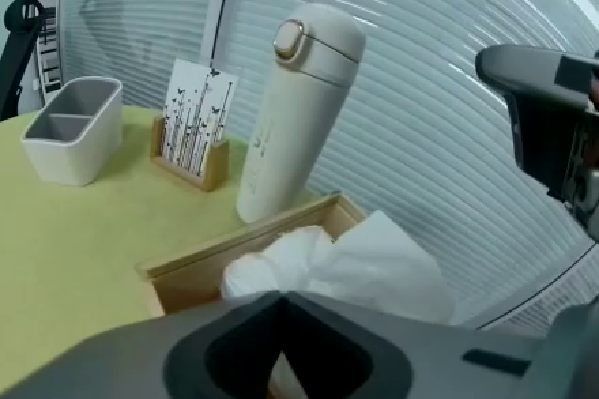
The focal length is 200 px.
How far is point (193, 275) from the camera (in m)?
0.106
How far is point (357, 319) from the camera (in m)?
0.073
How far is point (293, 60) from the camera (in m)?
0.114
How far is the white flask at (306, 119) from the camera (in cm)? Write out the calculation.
True span ≈ 5.2 cm
Endpoints: (262, 106), (331, 127)
Span in the image = √((331 - 262)² + (127 - 106)²) = 72 px
Distance from the camera = focal length · true span / span in the image = 200 · 5.2 / 72 = 14.4 cm
